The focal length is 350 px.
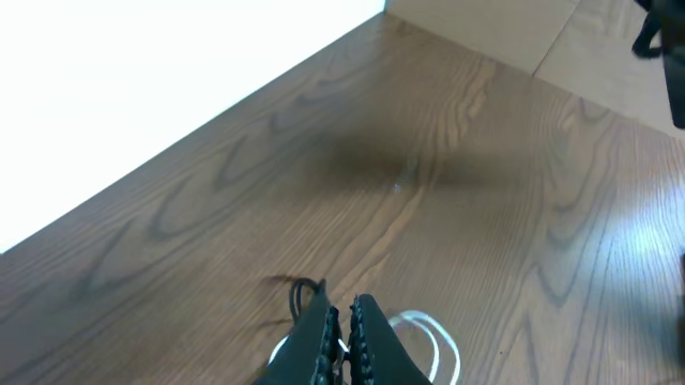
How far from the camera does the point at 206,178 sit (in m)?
0.48

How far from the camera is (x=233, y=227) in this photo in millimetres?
442

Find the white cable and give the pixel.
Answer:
[437,357]

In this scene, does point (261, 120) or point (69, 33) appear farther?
point (261, 120)

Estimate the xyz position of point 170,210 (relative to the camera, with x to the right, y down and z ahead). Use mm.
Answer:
(-222, 22, 442)

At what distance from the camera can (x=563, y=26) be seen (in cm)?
74.1

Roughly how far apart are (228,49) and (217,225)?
266 mm

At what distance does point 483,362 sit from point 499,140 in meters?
0.41

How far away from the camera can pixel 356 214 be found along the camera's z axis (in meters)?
0.48

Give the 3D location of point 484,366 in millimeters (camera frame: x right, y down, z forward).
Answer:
(154, 191, 380)

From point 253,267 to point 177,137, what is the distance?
24.5cm

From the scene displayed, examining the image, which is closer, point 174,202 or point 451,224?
point 174,202

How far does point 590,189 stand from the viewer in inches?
23.59

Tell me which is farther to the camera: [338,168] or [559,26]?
[559,26]

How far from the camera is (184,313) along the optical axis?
36.6 centimetres

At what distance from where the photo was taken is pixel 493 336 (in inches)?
15.90

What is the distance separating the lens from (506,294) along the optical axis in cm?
44.2

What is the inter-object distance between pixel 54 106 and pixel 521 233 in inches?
23.47
